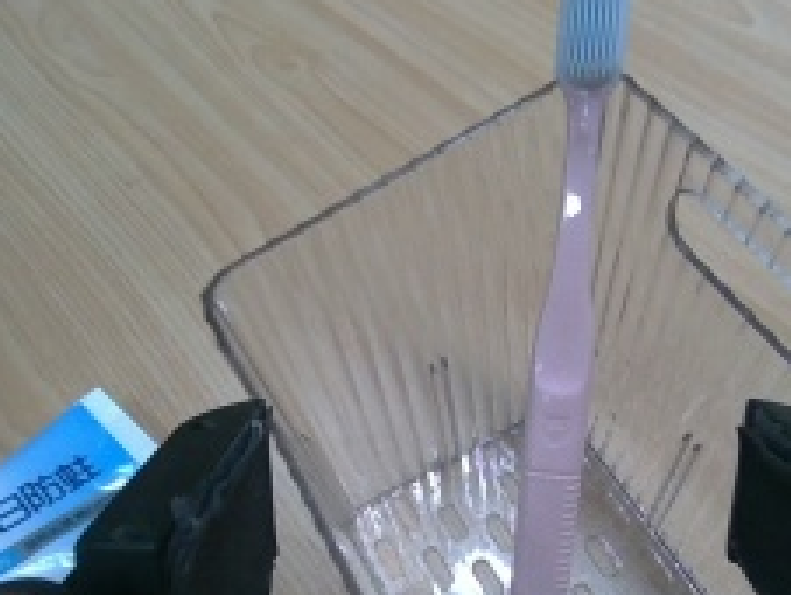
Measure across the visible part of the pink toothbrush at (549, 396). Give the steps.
True span ~ 1.2 cm
Endpoints: (529, 395), (588, 400)
Span in the image = sqrt((588 - 529)**2 + (400 - 395)**2) = 59 px
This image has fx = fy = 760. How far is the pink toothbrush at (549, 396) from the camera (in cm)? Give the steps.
Distance = focal length * true span / span in the image = 760 * 1.2 / 59 = 15.5 cm
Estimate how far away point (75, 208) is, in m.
0.306
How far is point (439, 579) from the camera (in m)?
0.213
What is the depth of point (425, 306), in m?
0.171
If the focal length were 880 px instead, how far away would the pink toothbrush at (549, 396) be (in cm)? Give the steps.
Distance = focal length * true span / span in the image = 880 * 1.2 / 59 = 17.9 cm
